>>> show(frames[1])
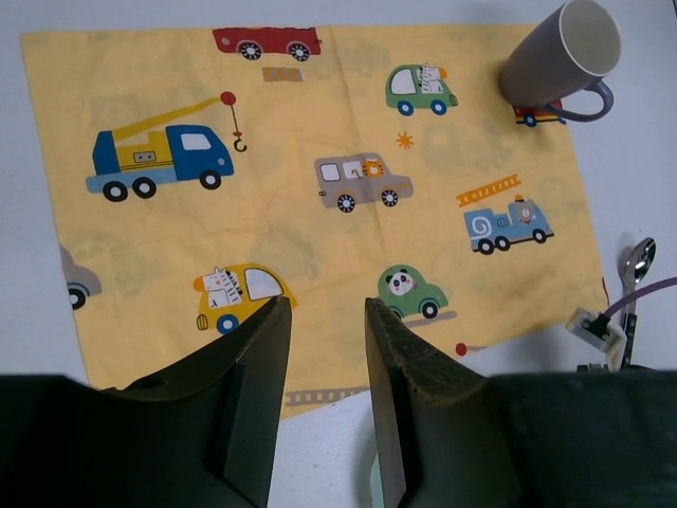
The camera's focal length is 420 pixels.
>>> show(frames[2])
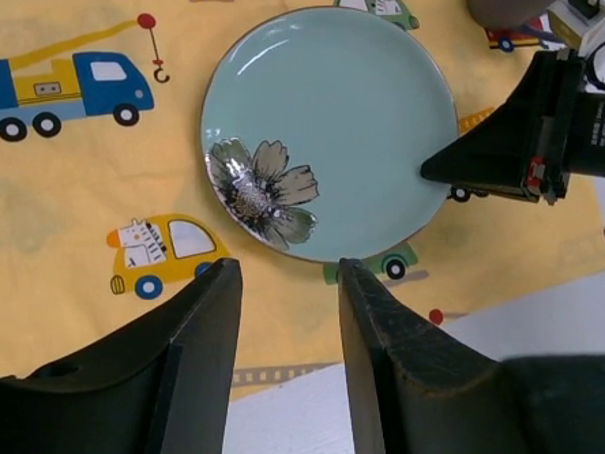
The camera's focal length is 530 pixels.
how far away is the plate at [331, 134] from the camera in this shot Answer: About 0.449 m
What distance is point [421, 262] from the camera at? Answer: About 0.465 m
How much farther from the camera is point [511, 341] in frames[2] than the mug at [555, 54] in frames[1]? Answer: 0.083 m
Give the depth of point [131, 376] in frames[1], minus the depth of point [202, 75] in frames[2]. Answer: -0.087 m
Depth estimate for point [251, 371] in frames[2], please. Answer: About 0.402 m
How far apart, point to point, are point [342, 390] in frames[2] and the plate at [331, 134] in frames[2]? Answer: About 0.209 m
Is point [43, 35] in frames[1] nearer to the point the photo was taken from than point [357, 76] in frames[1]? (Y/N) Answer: Y
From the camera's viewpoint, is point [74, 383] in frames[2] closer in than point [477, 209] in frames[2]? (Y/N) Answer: Y
